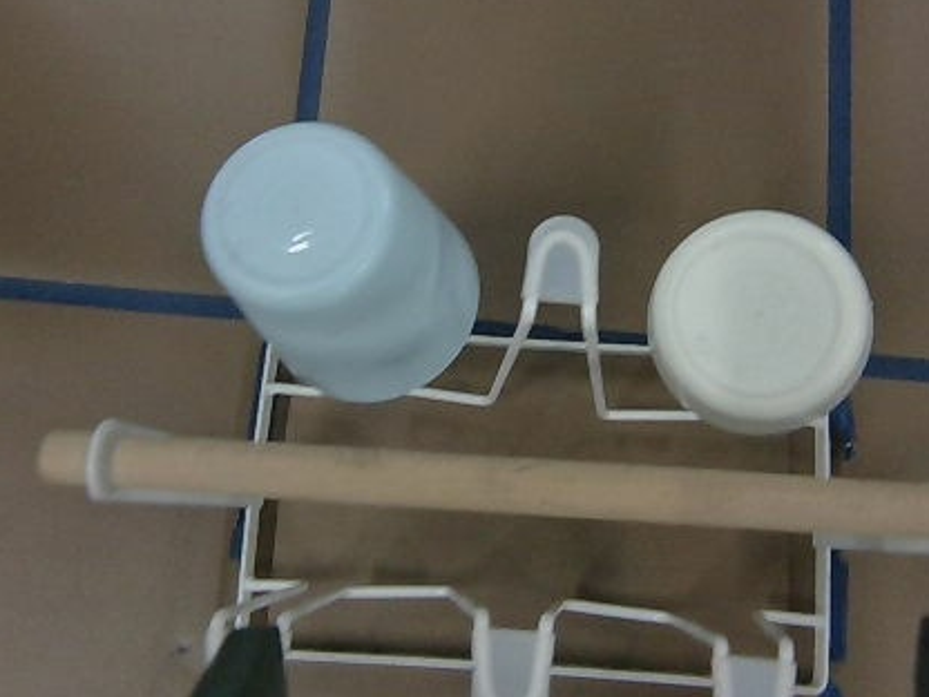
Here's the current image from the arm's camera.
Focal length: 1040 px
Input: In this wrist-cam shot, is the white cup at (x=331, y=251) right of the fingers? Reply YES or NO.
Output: NO
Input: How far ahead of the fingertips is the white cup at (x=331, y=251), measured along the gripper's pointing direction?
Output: approx. 128 mm
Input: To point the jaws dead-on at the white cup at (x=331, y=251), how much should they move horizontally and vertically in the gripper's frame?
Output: 63 mm to the left, then 50 mm up
